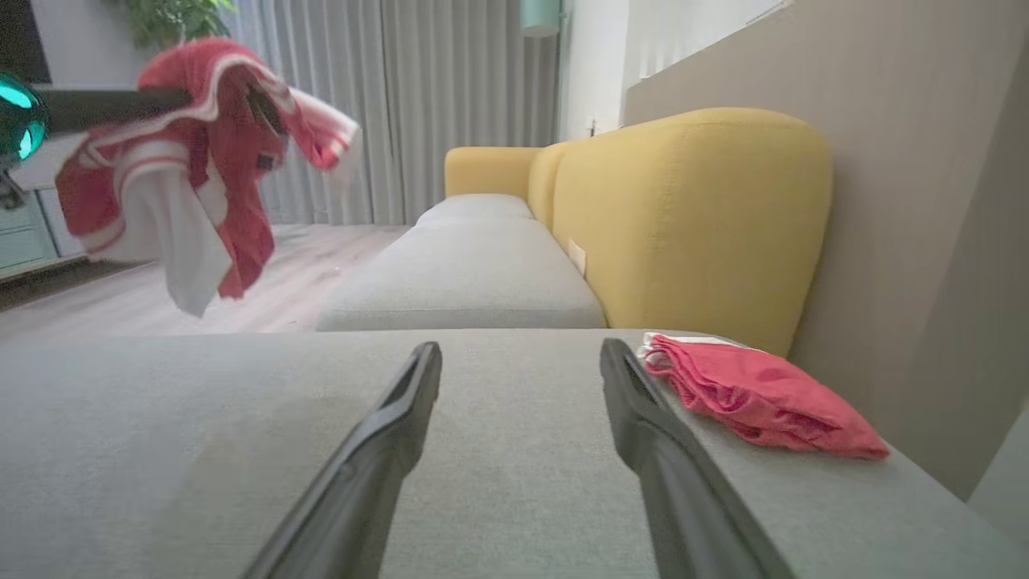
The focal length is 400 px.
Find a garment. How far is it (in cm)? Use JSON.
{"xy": [158, 175], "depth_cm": 24.6}
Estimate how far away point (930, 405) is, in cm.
49.6
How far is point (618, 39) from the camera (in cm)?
180.4
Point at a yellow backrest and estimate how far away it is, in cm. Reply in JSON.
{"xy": [694, 191], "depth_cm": 60.4}
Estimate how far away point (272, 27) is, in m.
3.29
